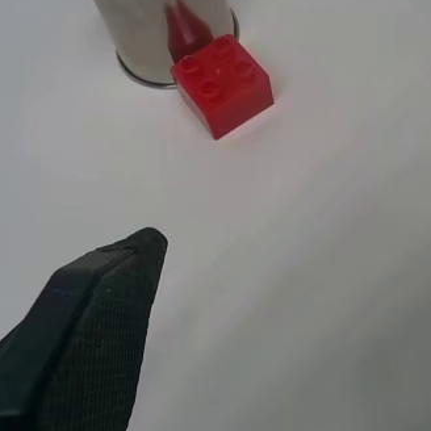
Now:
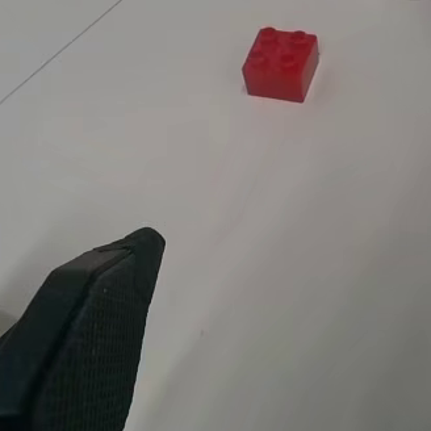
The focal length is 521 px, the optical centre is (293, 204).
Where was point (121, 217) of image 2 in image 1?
out of view
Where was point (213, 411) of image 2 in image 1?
[314, 122]
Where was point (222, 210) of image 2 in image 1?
out of view
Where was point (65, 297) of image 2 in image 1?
on the gripper
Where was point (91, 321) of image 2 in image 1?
on the gripper
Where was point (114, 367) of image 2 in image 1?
on the gripper
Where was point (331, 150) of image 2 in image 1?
out of view
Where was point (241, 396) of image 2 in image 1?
[341, 116]
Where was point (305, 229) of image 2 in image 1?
[428, 0]
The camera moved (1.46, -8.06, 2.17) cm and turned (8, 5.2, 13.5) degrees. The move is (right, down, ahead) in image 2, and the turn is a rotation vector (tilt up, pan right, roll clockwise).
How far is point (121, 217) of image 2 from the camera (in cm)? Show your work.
In image 1: out of view, so can't triangulate
Depth by eye ≈ 24.7 cm
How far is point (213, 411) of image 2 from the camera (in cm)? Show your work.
In image 1: (314, 122)
Lens distortion: small
Corrected for the turn = (314, 122) rotated by (-8, -5.2, -13.5) degrees = (256, 198)
Disparity in y = 198 - 411 = -213 px
Pixels from centre = 198 - 204 = -6 px
Depth = (focal length · move down - pixels from centre · move ahead) / disparity = (521 · (-8.06) - (-6) · 2.17) / (-213) = (-4199.26 - (-13.02)) / (-213) = -4186.24 / (-213) = 19.7 cm
